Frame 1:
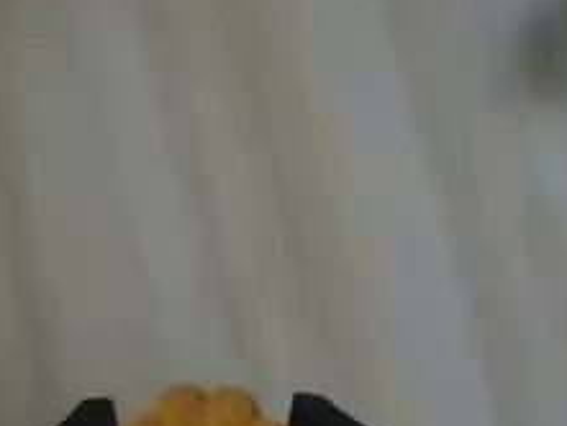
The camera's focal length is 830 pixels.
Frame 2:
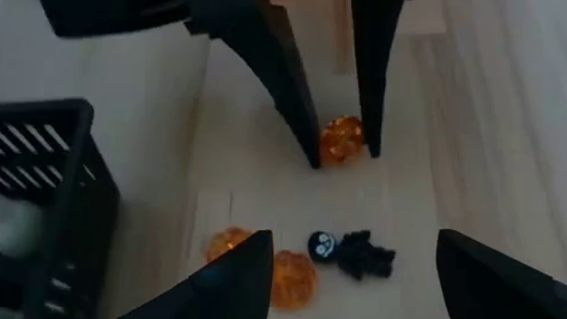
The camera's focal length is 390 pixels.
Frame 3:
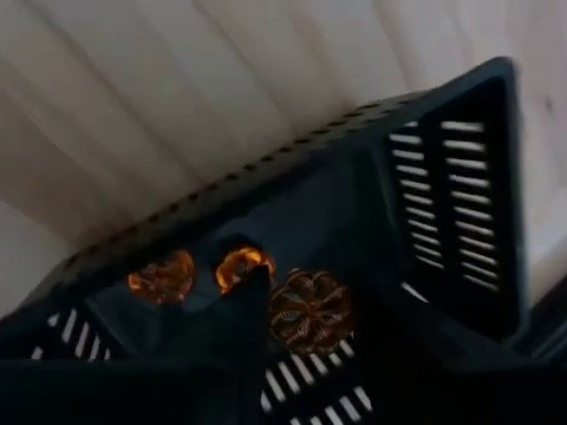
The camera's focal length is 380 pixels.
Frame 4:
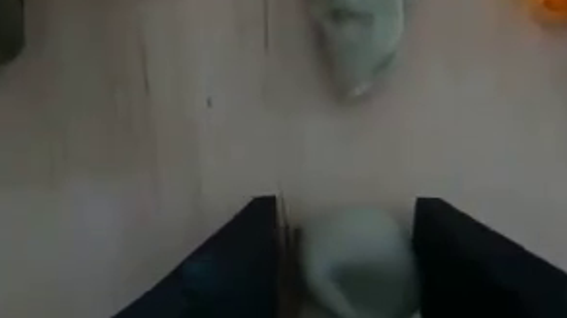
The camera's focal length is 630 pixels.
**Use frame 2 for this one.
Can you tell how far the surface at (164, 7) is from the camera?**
~15 cm.

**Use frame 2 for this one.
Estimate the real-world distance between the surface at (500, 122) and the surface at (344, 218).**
~9 cm.

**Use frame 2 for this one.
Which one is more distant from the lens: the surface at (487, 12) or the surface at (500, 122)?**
The surface at (487, 12).

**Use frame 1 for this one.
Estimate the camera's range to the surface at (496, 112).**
~20 cm.

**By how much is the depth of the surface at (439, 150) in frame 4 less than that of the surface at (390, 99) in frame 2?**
8 cm.

